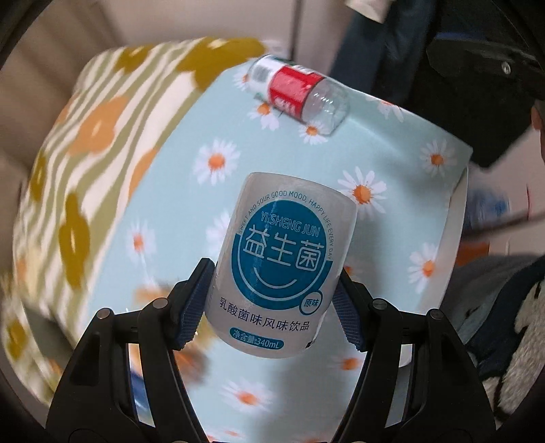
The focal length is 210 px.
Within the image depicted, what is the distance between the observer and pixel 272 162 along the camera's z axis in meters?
0.249

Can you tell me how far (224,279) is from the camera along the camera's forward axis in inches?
3.10

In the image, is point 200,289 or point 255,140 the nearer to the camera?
point 200,289

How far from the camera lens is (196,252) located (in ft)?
0.748

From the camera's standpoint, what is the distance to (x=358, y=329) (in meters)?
0.065

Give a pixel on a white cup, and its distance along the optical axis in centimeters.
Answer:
[283,262], 7.2 centimeters

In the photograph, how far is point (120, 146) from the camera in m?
0.493

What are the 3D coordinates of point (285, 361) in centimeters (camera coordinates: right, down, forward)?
(1.7, 17.4, 19.2)

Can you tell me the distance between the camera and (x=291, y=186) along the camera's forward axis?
0.075m

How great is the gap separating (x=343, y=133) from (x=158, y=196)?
0.844 ft

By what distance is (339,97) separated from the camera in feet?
0.718

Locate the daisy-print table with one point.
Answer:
(177,204)

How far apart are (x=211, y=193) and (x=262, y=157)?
0.075 metres

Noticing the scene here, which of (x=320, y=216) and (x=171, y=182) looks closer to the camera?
(x=320, y=216)

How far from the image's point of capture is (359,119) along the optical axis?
0.245 m

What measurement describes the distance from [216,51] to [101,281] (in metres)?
0.538

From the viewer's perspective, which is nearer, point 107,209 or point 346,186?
point 346,186

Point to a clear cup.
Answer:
[300, 92]

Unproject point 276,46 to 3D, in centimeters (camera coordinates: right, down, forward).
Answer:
(2.0, -60.7, 61.7)

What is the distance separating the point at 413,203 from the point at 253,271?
242 mm
